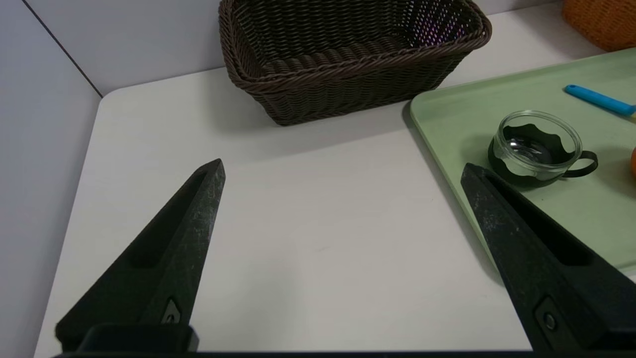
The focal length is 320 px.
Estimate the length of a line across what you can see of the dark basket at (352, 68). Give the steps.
Physical span ≈ 26.6 cm
Opposite edges: (225, 62), (458, 62)
Apparent span = 458 − 225 = 233 px
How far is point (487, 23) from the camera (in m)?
0.350
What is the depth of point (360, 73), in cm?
33.9
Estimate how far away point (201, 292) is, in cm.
30.4
